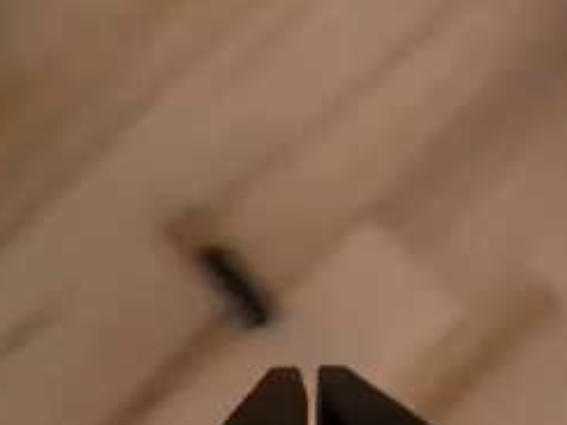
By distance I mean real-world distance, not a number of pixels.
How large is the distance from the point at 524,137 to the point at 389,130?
0.141 ft

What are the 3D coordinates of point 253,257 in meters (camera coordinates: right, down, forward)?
(-0.010, 0.014, 0.232)

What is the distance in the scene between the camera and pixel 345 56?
0.24 metres

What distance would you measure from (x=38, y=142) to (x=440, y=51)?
0.13m

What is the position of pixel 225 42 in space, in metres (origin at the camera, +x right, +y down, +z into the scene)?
(-0.018, -0.052, 0.236)

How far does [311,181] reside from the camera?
23.6cm

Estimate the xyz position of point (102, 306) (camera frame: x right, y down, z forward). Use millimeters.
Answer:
(-56, 29, 225)

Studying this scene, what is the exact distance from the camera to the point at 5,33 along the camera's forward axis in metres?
0.23

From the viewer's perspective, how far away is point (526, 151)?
9.60 inches

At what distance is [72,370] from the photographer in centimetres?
22.3

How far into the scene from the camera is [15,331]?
0.22 m

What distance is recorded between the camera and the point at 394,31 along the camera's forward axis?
242mm

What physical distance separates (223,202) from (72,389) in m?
0.07

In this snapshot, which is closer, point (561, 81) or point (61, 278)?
point (61, 278)

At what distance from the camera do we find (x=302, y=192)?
235mm

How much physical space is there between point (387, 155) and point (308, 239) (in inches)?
1.41

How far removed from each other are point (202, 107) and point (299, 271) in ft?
0.19

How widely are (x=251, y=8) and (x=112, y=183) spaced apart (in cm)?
6.9

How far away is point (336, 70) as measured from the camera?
0.24 metres
